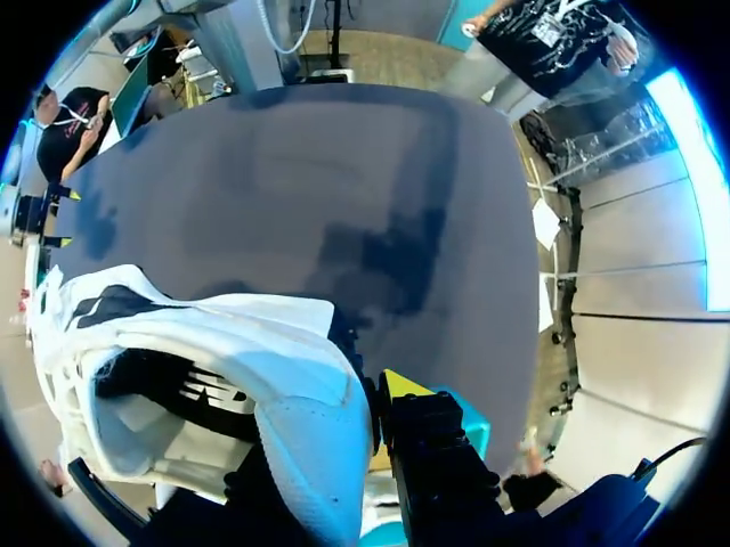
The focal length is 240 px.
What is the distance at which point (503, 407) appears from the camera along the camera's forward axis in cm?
40.5

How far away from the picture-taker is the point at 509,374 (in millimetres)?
410

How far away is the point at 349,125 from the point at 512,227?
1.290 ft

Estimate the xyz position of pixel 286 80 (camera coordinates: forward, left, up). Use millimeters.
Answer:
(698, 310, 811)

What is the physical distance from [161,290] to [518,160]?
84.4cm

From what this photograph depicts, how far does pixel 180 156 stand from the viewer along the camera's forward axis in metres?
0.373

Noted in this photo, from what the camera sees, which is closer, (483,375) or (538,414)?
(483,375)

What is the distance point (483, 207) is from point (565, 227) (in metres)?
1.610

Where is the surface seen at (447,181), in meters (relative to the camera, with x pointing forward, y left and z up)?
(0.420, -0.164, 0.188)

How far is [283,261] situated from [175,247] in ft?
0.787

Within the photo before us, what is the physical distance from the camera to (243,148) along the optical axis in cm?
38.7

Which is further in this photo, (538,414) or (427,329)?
(538,414)

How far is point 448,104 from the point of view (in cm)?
43.4

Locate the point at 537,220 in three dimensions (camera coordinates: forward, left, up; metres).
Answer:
(1.276, -1.174, 0.392)

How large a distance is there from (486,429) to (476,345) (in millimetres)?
178

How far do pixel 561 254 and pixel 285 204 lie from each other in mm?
1835

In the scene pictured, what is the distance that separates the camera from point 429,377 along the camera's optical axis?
0.394 meters

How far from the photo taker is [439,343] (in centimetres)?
40.0

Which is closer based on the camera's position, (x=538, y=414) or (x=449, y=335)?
(x=449, y=335)

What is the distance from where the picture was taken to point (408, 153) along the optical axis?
0.416 metres

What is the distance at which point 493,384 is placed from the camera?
0.405 meters
